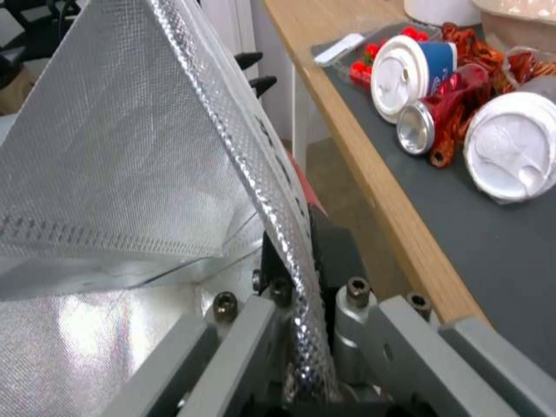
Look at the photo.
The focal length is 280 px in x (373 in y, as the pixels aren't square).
**Question:** Which one is closer to the lens, the point at [365, 179] or the point at [292, 48], in this image?
(A) the point at [292, 48]
(B) the point at [365, 179]
**Answer:** B

**Question:** Quick one: depth of the point at [370, 182]?
(A) 0.349 m
(B) 0.550 m
**Answer:** A

**Question:** Estimate the camera's range to the point at [149, 249].
(A) 0.824 m
(B) 1.609 m
(C) 0.217 m
(D) 0.422 m
**Answer:** C

**Question:** What's the distance from my viewpoint to the point at [424, 158]?
(A) 0.360 m
(B) 0.789 m
(C) 1.728 m
**Answer:** A

